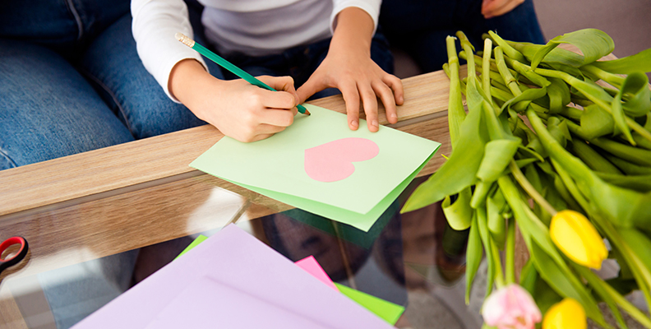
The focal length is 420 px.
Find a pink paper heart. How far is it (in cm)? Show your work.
Pixel: (338, 158)
Endpoints: (305, 169), (376, 145)
Size in the image = √((376 - 305)² + (169 - 145)²) = 75 px
True size ≈ 7.5 cm
Depth = focal length × true size / size in the image = 420 × 7.5 / 75 = 42.0 cm
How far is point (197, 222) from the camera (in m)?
0.404
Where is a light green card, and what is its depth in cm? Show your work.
Pixel: (311, 193)
Endpoints: (190, 164), (419, 169)
Size in the image = √((419 - 190)² + (169 - 164)²) = 229 px
True size ≈ 22.3 cm
Depth = focal length × true size / size in the image = 420 × 22.3 / 229 = 40.9 cm
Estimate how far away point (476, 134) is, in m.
0.292
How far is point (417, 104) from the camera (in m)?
0.471
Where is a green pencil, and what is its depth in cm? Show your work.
Pixel: (228, 65)
Endpoints: (176, 34), (309, 114)
Size in the image = √((309 - 176)² + (114 - 34)²) = 155 px
True size ≈ 14.8 cm
Depth = focal length × true size / size in the image = 420 × 14.8 / 155 = 40.1 cm
